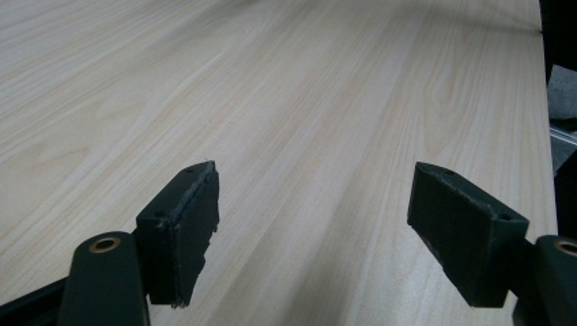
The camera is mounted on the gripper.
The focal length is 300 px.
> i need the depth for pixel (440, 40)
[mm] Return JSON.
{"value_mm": 254}
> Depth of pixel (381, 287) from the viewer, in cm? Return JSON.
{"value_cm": 12.8}
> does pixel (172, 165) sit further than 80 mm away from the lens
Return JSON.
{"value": true}
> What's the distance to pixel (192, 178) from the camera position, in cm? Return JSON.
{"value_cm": 8.4}
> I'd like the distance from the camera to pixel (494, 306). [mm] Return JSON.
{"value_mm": 70}
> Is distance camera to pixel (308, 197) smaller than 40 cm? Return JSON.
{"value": true}
